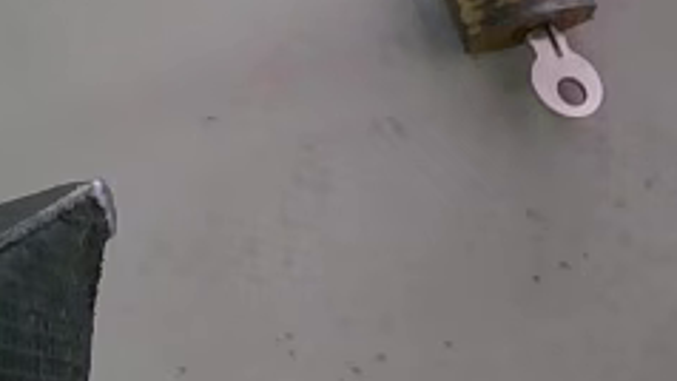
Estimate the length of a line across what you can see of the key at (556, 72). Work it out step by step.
True size ≈ 1.6 cm
Opposite edges: (529, 42), (592, 111)
Size in pixels = √((592 − 529)² + (111 − 42)²) = 93 px
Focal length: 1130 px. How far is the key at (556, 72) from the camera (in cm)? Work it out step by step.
Distance from the camera = focal length × true size / size in pixels = 1130 × 1.6 / 93 = 19.4 cm
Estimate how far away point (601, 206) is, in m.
0.187
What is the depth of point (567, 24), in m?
0.199
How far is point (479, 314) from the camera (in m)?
0.179
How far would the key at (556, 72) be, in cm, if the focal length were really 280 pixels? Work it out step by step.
Distance from the camera = focal length × true size / size in pixels = 280 × 1.6 / 93 = 4.8 cm
